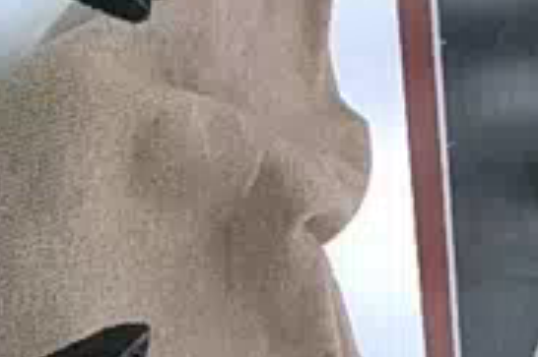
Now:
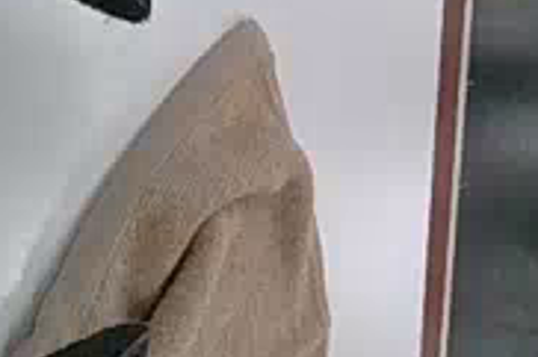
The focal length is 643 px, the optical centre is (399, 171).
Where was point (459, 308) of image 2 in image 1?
[464, 265]
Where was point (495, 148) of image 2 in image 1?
[476, 105]
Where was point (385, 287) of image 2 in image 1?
[373, 209]
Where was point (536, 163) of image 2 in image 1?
[520, 117]
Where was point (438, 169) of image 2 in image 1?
[424, 131]
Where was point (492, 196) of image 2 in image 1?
[481, 152]
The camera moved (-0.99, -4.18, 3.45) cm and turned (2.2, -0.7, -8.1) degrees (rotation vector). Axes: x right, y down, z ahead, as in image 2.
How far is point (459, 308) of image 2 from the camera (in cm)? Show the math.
Match in image 1: (464, 265)
Lens distortion: small
Corrected for the turn = (464, 265) rotated by (-2.2, 0.7, 8.1) degrees = (457, 299)
Disparity in y = 299 - 308 = -9 px, too small to triangulate
Depth by eye ≈ 350.9 cm
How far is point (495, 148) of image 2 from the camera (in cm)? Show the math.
Match in image 1: (476, 105)
Lens distortion: small
Corrected for the turn = (476, 105) rotated by (-2.2, 0.7, 8.1) degrees = (491, 142)
Disparity in y = 142 - 148 = -6 px, too small to triangulate
Depth by eye ≈ 380.4 cm
